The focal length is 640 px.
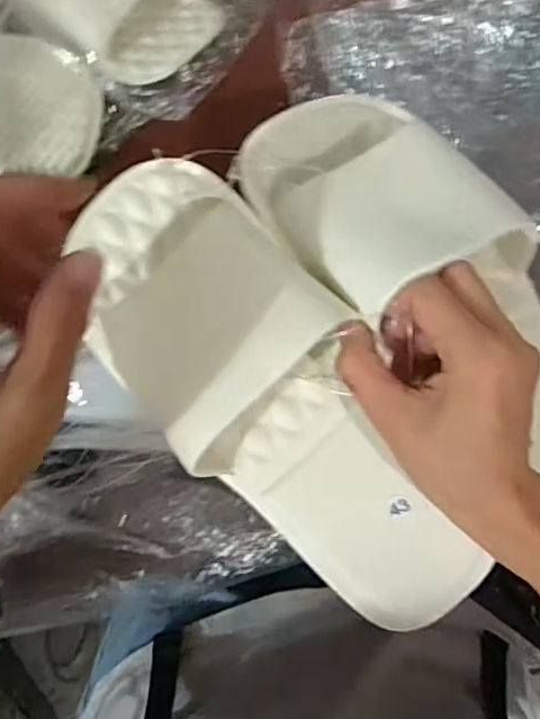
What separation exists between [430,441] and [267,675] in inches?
12.29

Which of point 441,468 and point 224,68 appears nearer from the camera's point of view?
point 441,468

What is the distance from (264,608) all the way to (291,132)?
0.408 m

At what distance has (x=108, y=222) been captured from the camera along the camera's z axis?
0.341 metres

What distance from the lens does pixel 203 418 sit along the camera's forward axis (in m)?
0.306

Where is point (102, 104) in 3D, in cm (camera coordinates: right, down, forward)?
(-11.6, -17.8, 45.0)

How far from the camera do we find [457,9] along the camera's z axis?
45.5cm

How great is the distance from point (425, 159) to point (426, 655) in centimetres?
38.3

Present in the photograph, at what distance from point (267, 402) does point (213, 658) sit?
11.34 inches

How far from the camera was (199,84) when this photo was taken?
17.91 inches

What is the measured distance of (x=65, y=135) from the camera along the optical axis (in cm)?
43.3

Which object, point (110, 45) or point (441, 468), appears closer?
point (441, 468)

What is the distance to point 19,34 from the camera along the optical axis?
399 mm

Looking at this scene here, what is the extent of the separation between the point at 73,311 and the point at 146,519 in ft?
0.607

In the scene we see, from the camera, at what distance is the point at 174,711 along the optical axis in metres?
0.485

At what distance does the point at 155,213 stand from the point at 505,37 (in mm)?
293

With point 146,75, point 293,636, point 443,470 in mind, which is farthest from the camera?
point 293,636

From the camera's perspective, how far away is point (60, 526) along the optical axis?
37.0 centimetres

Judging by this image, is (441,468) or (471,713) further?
(471,713)

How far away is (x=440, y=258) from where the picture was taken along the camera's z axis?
0.973 ft

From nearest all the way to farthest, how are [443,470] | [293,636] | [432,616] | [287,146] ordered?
[443,470] < [432,616] < [287,146] < [293,636]

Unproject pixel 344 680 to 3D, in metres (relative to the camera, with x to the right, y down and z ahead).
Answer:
(0.058, 0.246, 0.494)

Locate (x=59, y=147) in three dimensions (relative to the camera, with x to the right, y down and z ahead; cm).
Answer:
(-14.1, -14.2, 43.4)
